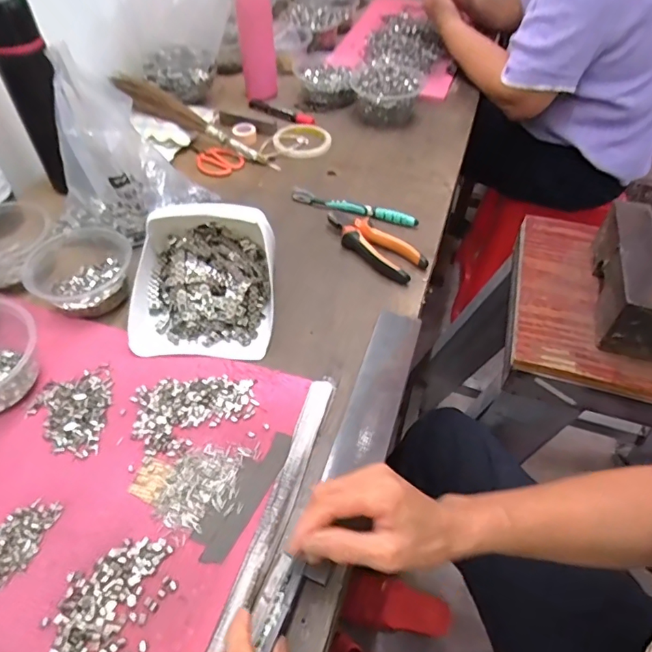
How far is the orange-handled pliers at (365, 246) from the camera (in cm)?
63.5
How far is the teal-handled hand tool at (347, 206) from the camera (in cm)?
69.6
